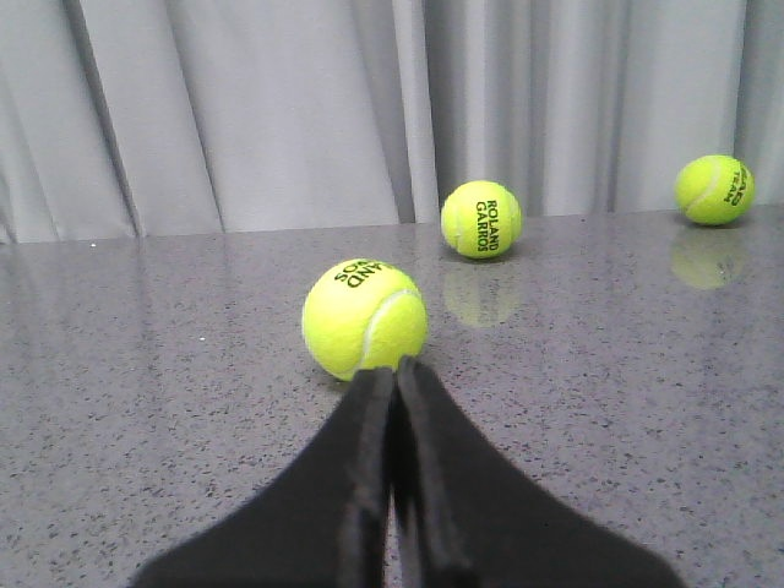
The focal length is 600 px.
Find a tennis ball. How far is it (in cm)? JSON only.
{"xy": [363, 311], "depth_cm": 30.0}
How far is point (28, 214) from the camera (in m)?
0.67
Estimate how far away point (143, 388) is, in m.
0.35
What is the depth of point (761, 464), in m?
0.25
